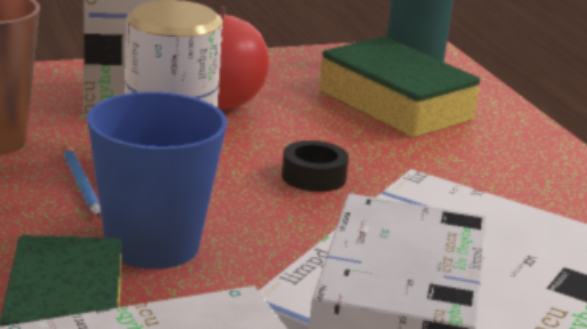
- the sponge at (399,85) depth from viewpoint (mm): 991
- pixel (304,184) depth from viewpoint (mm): 891
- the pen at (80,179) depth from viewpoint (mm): 863
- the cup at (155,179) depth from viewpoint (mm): 738
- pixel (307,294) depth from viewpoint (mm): 660
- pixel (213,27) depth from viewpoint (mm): 837
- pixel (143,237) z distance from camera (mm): 762
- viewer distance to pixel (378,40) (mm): 1082
